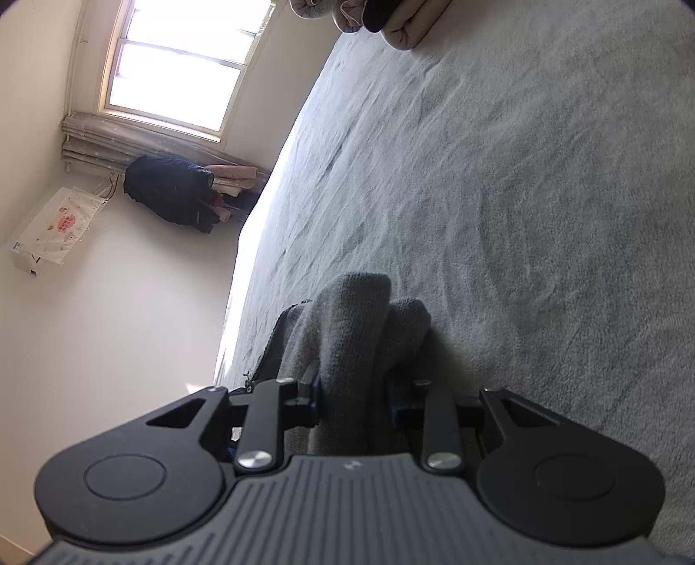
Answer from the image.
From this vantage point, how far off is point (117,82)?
About 183.4 cm
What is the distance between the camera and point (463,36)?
About 21.5 cm
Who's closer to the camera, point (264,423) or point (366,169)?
Point (264,423)
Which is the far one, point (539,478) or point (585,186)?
Point (585,186)
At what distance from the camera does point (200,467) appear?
About 5.0 cm
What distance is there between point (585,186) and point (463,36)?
About 22.0 cm
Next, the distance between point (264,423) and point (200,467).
About 2.3 cm
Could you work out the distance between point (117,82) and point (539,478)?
About 330.9 cm
